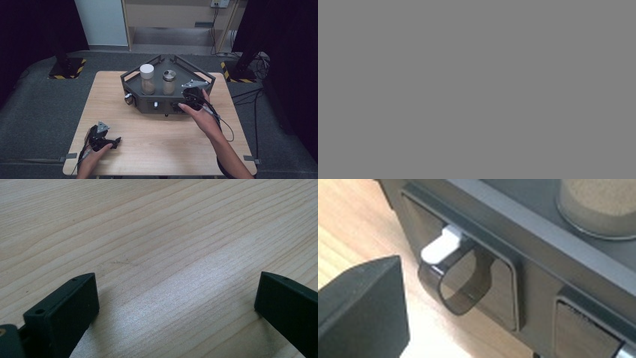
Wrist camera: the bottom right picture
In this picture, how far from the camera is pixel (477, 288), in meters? 0.222 meters.
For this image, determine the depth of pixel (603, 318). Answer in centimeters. 14.8 centimeters.
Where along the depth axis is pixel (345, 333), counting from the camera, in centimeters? 7.5 centimeters.
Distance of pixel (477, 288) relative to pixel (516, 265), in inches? 2.0 inches.
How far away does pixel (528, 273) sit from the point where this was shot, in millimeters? 176 millimeters.
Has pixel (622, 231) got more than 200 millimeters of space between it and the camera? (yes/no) No.
